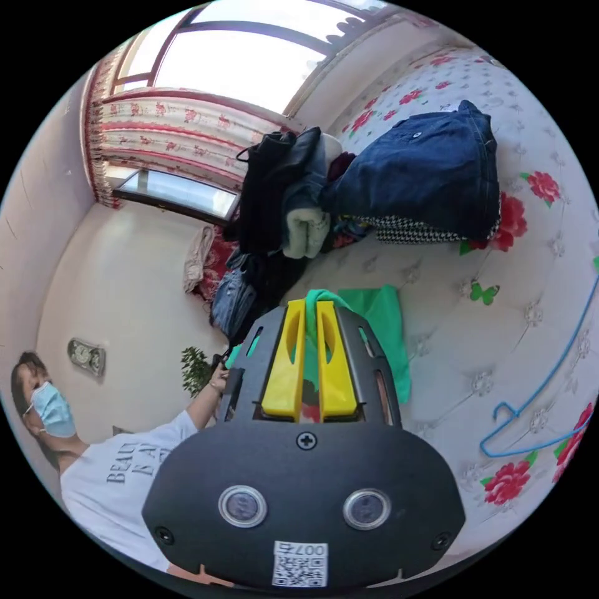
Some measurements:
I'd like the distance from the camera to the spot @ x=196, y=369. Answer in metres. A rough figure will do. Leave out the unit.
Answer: 1.3
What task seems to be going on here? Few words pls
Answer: sorting or folding clothes
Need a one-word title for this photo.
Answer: Laundry
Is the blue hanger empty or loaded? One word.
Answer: Empty
